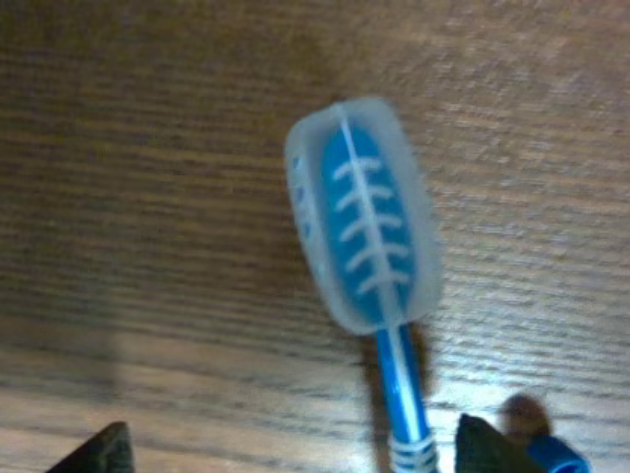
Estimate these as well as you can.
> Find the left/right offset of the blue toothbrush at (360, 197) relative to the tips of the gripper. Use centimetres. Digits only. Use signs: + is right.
1.3
